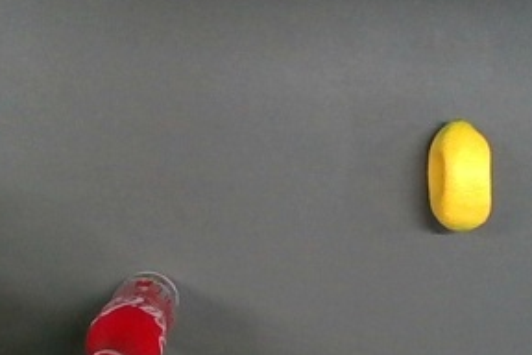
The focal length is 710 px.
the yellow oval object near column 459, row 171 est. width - 47 millimeters
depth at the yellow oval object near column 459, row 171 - 541 millimeters
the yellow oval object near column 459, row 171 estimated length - 85 millimeters
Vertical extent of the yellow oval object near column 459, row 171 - 52 millimeters
